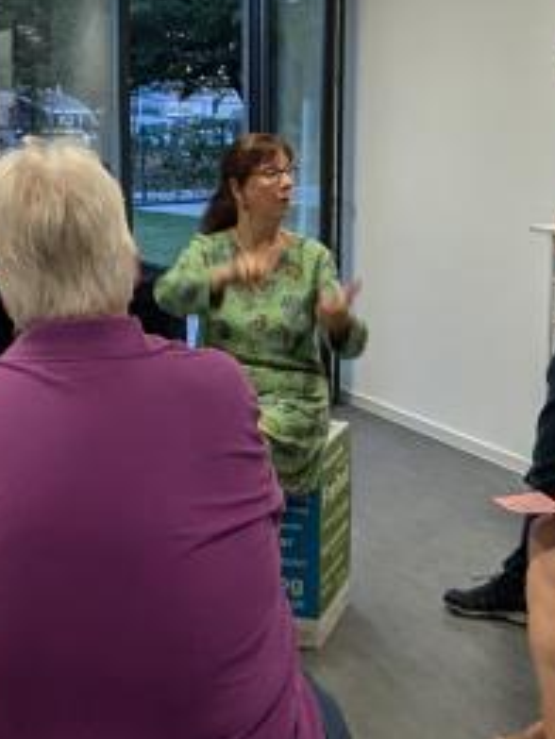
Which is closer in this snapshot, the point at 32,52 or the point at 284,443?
the point at 284,443

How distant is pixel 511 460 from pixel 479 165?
1.17 m

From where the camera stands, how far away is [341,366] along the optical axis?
5.78 metres

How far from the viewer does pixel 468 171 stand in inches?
188

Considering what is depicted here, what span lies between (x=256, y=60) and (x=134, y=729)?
524 cm

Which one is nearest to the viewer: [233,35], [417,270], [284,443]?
[284,443]

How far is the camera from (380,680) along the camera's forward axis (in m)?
2.93

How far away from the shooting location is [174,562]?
4.05 ft

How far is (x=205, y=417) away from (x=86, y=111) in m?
4.75

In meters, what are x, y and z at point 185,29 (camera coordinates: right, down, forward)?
(-0.48, -1.75, 5.92)

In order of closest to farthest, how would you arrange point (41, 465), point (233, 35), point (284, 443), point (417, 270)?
point (41, 465) → point (284, 443) → point (417, 270) → point (233, 35)

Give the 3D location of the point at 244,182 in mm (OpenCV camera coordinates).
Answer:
(-85, -477, 2954)

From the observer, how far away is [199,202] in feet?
20.2

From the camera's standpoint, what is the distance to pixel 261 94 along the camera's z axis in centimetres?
608

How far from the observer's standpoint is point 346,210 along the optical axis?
5.58 meters

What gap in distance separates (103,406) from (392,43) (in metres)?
4.27

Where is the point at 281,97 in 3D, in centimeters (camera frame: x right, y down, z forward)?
(2, -142, 604)

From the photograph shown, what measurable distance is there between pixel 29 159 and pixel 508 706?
2000mm

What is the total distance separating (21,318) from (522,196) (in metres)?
3.45

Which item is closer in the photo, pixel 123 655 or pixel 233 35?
pixel 123 655

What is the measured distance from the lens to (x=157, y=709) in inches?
49.3

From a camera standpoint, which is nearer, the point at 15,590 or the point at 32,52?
the point at 15,590

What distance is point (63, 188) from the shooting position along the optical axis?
4.26 feet
